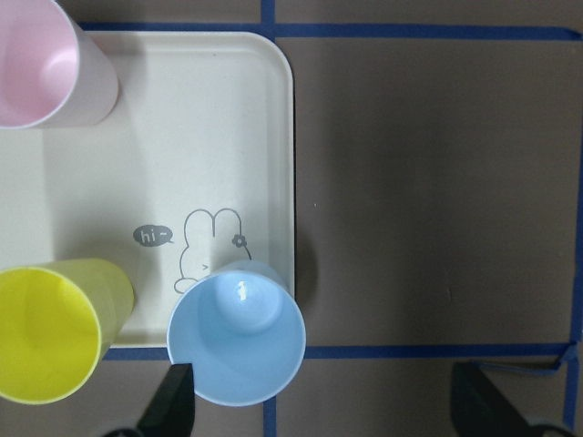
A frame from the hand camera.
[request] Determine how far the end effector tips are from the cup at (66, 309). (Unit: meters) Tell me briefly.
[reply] It measures 0.21 m.
